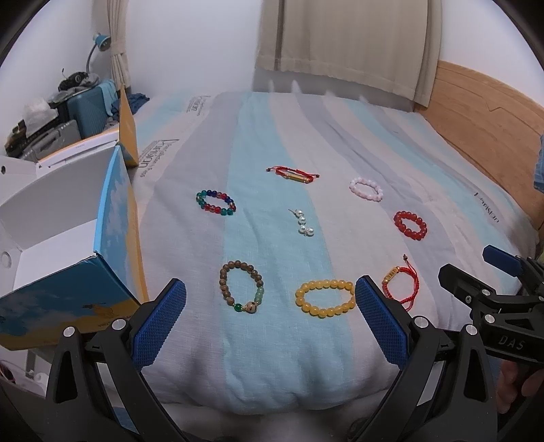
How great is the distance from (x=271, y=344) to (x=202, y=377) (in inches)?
3.12

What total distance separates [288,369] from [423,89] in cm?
177.0

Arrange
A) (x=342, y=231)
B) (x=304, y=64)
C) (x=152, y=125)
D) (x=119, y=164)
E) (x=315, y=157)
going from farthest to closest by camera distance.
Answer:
(x=304, y=64), (x=152, y=125), (x=315, y=157), (x=342, y=231), (x=119, y=164)

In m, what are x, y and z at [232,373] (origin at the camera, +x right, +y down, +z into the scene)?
(-0.037, 0.146, 0.163)

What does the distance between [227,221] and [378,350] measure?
267 mm

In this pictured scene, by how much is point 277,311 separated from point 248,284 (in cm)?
4.7

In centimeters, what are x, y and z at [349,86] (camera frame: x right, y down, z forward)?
(52.9, -91.9, 111.8)

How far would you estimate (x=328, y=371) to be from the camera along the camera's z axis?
0.545 ft

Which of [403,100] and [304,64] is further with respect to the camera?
[403,100]

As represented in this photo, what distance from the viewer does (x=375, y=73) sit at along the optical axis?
3.117 feet

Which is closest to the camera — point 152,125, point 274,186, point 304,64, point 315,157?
point 274,186

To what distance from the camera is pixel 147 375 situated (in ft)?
0.471

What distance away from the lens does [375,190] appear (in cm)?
40.2

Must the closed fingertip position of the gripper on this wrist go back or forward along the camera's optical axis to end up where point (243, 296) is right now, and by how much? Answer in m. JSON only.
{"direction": "forward", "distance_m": 0.093}

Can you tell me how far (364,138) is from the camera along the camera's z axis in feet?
2.289

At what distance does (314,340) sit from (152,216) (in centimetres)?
29.8

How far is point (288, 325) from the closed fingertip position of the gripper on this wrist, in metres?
0.106

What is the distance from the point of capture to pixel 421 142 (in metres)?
0.818

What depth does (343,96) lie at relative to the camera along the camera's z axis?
1.166 m

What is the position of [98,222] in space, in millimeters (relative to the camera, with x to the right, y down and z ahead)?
(-142, 0, 130)

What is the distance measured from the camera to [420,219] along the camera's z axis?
0.340 metres

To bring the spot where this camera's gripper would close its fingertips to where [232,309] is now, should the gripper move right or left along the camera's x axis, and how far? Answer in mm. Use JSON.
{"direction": "left", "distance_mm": 42}

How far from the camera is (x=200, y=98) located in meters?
0.941

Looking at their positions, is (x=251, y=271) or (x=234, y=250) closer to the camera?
(x=251, y=271)

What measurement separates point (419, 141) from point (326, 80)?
27.57 inches

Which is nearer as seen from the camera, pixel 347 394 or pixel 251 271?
pixel 347 394

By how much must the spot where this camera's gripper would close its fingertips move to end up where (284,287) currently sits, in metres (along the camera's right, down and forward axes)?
(0.017, 0.041, 0.107)
